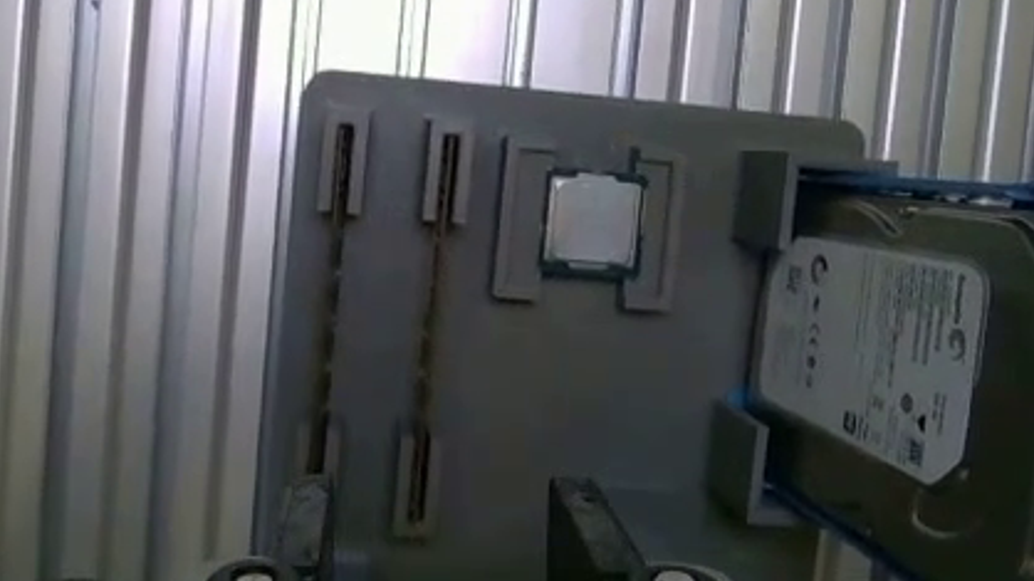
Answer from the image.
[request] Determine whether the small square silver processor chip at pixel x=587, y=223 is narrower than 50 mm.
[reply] Yep
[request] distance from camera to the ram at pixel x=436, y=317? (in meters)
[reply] ~0.352 m
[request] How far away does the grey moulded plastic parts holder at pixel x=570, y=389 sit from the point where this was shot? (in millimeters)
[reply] ~356 mm
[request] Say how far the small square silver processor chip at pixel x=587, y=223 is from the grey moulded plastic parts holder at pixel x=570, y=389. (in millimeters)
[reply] ~62 mm
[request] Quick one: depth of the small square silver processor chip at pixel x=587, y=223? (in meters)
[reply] ~0.341 m
